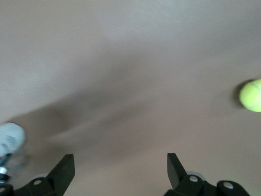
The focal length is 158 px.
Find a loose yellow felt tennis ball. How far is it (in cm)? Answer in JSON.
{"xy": [251, 94], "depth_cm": 30.9}
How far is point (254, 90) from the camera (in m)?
0.306
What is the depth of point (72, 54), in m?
0.333
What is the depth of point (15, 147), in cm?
38.7
